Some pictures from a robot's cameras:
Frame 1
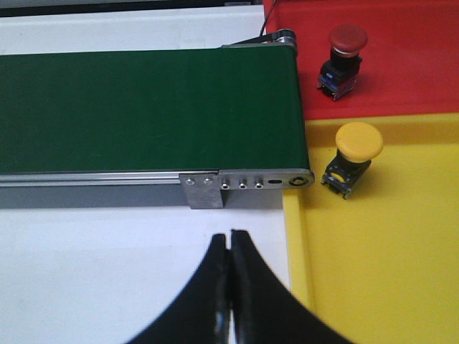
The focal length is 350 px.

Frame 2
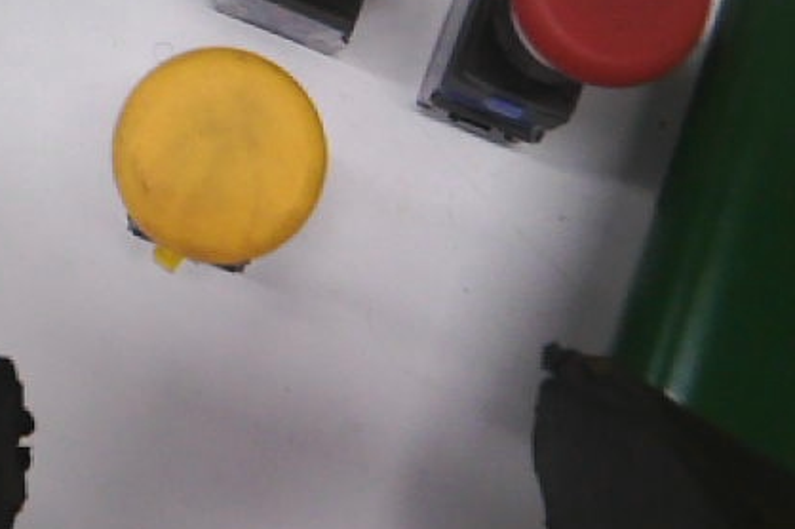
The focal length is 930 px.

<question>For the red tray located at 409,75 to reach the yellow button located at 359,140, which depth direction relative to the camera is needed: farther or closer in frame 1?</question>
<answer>closer</answer>
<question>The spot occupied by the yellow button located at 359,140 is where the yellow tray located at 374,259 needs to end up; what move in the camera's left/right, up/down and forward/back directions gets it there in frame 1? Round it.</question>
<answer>1 inch left / 4 inches up / 1 inch back</answer>
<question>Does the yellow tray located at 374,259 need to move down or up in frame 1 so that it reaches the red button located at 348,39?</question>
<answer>up</answer>
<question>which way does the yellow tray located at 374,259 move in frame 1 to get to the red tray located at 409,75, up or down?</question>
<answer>up</answer>
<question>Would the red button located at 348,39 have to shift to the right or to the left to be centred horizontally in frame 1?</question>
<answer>left</answer>
